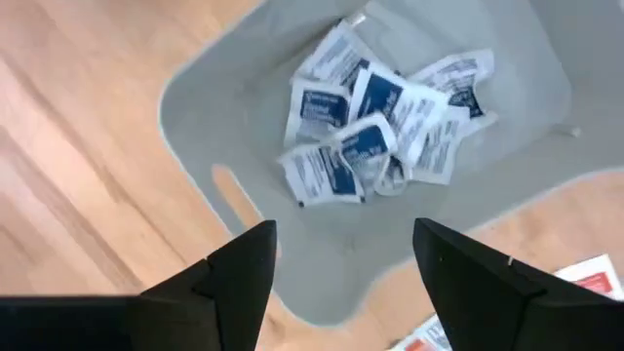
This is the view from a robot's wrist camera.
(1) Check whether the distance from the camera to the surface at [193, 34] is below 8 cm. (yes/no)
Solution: no
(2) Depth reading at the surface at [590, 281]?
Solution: roughly 20.6 cm
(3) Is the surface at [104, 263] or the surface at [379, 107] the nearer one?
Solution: the surface at [379, 107]
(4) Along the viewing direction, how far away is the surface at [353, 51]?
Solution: roughly 18.0 cm
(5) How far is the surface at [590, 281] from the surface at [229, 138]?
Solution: roughly 25.3 cm
